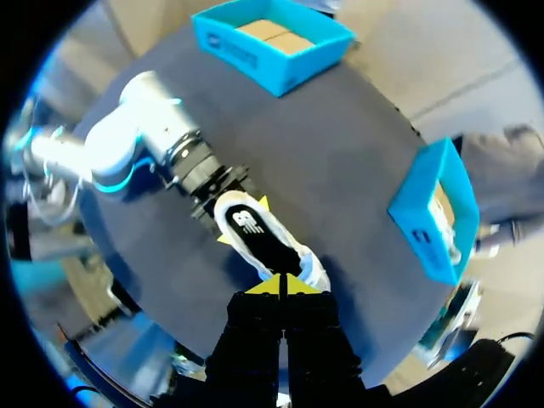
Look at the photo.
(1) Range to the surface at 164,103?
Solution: 0.206 metres
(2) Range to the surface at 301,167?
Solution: 0.388 metres
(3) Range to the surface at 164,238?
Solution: 0.327 metres
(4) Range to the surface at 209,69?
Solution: 0.355 metres
